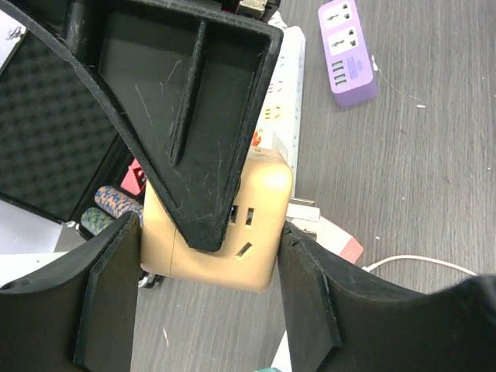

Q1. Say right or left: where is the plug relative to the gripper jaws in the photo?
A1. Right.

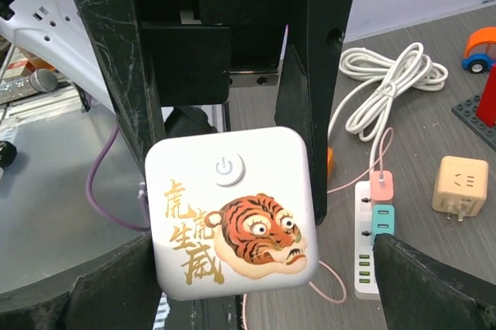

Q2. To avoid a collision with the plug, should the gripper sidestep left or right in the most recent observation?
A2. Left.

